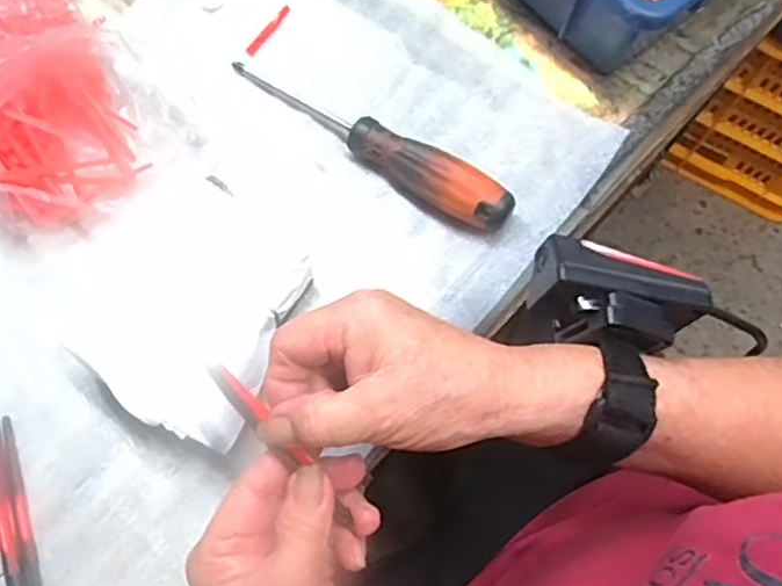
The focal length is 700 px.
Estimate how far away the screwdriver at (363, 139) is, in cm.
43.4
